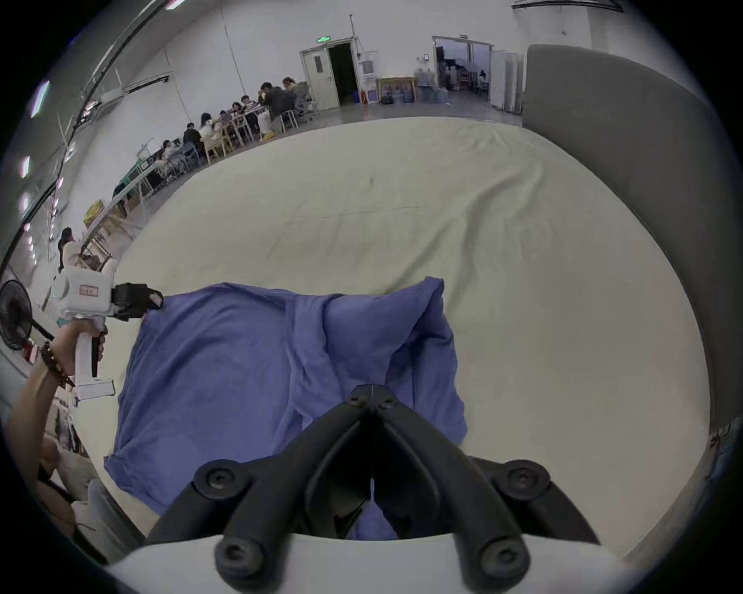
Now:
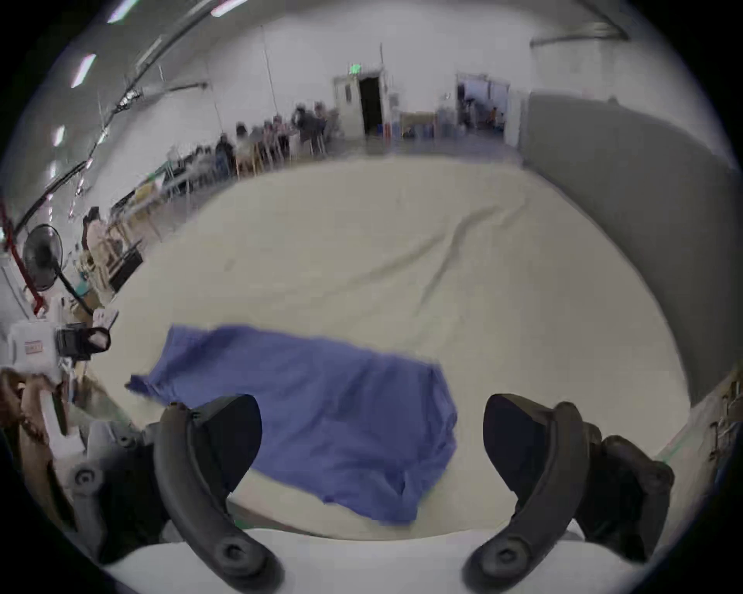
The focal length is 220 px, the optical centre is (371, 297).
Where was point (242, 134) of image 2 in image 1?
[208, 122]
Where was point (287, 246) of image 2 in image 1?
[212, 273]
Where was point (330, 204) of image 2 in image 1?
[277, 193]
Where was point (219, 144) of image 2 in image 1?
[187, 134]
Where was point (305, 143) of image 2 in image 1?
[275, 119]
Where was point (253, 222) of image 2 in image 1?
[188, 232]
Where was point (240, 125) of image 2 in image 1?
[206, 115]
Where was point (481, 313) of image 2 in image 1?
[515, 404]
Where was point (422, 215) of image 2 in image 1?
[406, 197]
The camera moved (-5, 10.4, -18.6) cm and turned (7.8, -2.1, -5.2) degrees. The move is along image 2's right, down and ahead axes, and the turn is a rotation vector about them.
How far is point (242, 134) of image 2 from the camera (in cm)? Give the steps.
In image 1: (208, 122)
Lens distortion: too large to triangulate
Estimated depth ~ 355.9 cm
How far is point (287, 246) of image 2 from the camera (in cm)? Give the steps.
In image 1: (212, 273)
Lens distortion: too large to triangulate
Estimated depth ~ 51.5 cm
